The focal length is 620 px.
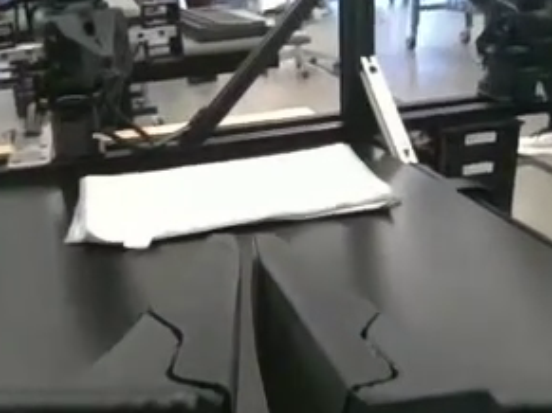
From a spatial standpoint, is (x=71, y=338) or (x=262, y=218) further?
(x=262, y=218)

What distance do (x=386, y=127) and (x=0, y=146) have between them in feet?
1.663

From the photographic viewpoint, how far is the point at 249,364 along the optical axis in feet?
1.308

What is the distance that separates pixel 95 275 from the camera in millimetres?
500

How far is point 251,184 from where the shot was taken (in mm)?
646

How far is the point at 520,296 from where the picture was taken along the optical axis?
46.8 centimetres

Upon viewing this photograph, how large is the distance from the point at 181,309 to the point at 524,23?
0.876 meters

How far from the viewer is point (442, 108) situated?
2.913ft

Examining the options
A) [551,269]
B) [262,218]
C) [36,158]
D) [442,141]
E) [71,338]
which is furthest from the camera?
[442,141]

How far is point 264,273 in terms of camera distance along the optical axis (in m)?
0.093

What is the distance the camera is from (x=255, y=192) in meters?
0.631

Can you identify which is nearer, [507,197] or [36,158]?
[36,158]

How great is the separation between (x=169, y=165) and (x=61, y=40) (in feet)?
0.785

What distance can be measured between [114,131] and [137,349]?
0.750 m

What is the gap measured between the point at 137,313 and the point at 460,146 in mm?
580

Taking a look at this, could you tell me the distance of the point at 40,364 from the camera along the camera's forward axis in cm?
39.5

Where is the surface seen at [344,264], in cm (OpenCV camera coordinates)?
(5.2, 4.6, 51.3)

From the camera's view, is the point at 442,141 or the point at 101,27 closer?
the point at 101,27

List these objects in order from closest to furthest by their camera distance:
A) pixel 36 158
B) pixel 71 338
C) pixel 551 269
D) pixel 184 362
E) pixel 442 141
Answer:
pixel 184 362
pixel 71 338
pixel 551 269
pixel 36 158
pixel 442 141

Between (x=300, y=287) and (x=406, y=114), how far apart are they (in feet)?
2.669

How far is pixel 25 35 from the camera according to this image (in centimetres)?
57.1

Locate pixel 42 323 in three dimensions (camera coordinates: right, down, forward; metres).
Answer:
(-0.172, 0.086, 0.438)

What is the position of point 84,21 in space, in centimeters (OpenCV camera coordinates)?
(-17.4, -16.7, 52.8)
